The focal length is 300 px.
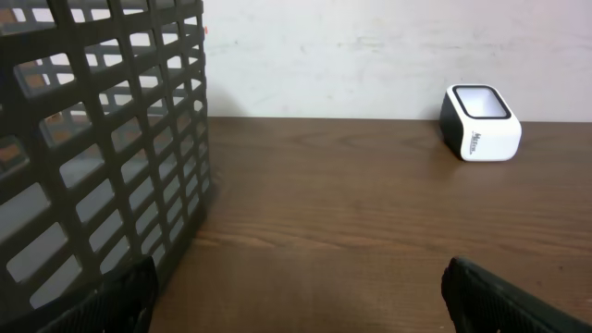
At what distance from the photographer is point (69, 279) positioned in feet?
0.515

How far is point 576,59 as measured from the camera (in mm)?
539

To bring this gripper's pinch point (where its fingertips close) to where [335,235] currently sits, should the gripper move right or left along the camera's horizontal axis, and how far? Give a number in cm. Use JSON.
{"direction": "right", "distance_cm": 4.3}

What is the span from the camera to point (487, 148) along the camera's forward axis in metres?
0.457

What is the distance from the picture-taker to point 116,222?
0.192m

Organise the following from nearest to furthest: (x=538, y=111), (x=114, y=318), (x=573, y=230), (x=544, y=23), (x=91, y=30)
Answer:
(x=114, y=318), (x=91, y=30), (x=573, y=230), (x=544, y=23), (x=538, y=111)

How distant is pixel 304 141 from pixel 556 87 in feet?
1.614

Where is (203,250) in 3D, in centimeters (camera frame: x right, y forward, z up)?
(-10.1, 32.2, -8.9)

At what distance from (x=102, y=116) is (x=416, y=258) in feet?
0.981

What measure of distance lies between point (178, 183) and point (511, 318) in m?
0.258

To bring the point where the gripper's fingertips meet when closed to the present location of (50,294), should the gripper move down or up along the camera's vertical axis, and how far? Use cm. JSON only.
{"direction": "down", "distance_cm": 2.8}

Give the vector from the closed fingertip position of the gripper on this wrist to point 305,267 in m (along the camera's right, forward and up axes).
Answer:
(0.008, 0.207, -0.068)

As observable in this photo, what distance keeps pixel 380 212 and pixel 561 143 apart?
1.302 ft

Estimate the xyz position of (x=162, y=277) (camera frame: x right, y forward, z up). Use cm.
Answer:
(-12.3, 27.1, -10.1)

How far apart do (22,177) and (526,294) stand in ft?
0.577

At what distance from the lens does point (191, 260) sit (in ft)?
1.018

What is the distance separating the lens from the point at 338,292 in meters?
0.278

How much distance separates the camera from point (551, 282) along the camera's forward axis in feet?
0.932

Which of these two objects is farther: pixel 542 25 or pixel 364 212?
pixel 542 25

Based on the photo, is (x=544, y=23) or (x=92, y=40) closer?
(x=92, y=40)

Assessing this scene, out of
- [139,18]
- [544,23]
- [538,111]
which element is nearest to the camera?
[139,18]

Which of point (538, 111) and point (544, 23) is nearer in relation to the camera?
point (544, 23)

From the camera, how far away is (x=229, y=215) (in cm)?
36.9

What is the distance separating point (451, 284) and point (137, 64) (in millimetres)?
198

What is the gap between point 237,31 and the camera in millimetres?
544

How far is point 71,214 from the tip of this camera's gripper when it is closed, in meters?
0.123

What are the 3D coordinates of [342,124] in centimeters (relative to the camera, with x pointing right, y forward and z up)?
(8.7, 59.4, 8.4)
